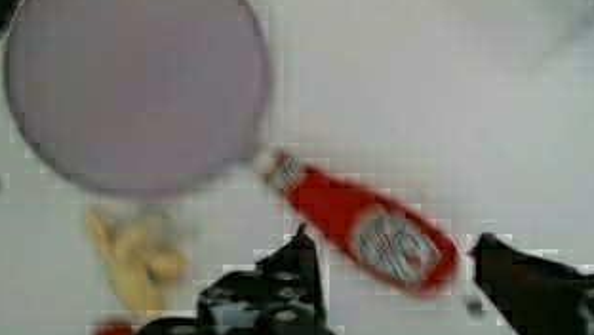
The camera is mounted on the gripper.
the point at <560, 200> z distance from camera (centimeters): 58.0
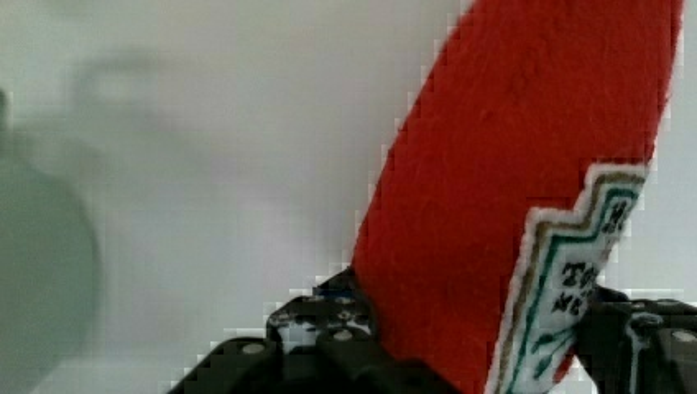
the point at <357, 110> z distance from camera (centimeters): 20.3
